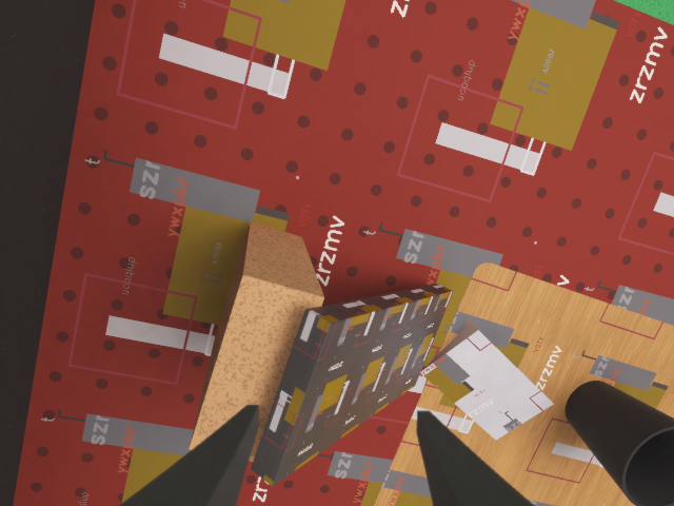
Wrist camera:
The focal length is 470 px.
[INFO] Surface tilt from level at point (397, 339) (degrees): 49
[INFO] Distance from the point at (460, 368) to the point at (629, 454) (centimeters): 16
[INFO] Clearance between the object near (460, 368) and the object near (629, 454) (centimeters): 3
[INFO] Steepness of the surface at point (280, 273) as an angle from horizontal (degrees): 90
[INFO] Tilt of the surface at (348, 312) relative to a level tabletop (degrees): 89
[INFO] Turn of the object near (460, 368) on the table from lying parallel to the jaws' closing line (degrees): 43
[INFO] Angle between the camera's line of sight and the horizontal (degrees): 73
